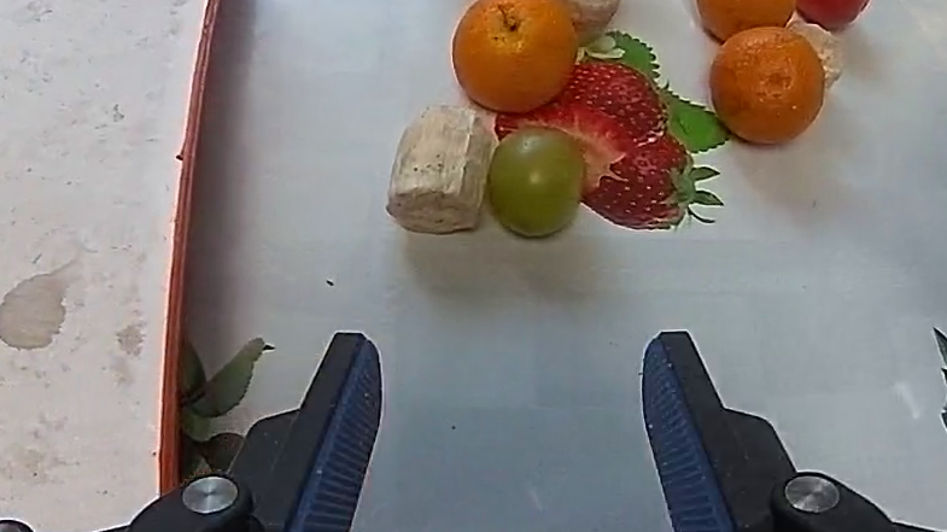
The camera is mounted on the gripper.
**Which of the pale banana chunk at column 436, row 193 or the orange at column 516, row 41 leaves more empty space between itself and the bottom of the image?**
The orange.

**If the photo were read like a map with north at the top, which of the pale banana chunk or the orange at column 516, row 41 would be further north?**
The orange.

